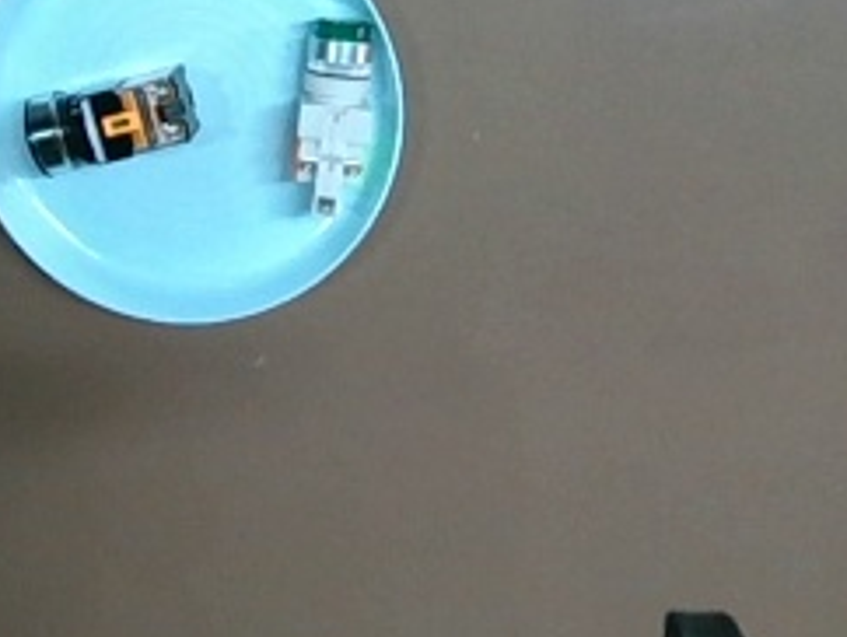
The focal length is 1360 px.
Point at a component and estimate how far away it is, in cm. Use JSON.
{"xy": [141, 117], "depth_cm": 56.1}
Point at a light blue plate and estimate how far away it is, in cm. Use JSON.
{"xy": [194, 232], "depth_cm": 59.9}
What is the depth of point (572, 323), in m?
0.615
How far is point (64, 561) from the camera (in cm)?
63.3
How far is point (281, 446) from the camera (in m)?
0.624
